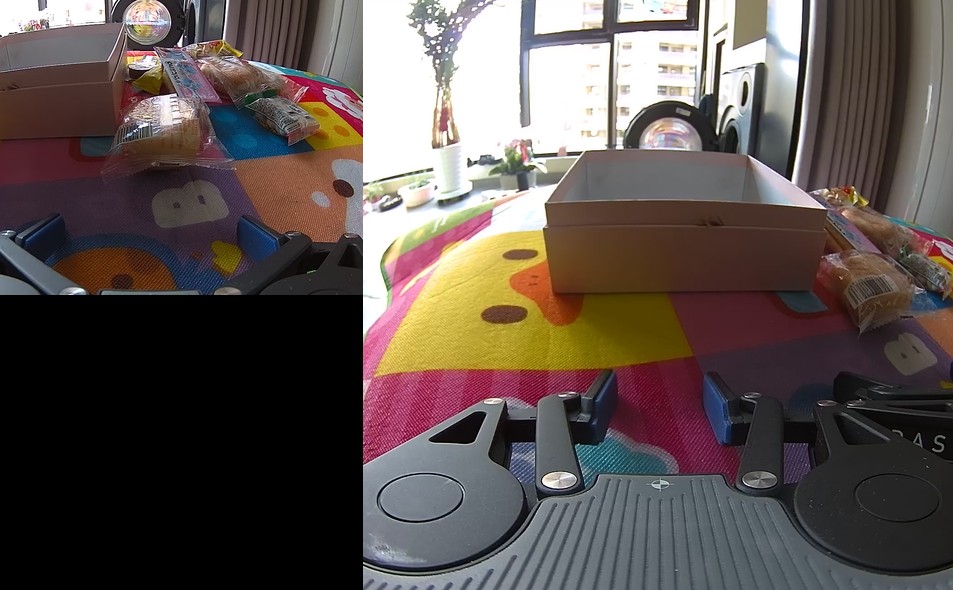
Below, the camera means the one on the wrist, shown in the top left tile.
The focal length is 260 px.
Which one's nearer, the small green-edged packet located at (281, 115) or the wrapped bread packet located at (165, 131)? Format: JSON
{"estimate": "wrapped bread packet"}

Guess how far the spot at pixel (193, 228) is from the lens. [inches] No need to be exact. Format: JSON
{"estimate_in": 6}

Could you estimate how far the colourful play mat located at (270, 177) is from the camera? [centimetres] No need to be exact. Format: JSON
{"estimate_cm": 20}

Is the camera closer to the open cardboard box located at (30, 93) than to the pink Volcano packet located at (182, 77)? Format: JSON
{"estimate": true}

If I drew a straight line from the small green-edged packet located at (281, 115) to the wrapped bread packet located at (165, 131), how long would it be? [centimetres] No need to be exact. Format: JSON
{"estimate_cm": 13}

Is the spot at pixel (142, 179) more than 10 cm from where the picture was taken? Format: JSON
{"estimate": true}

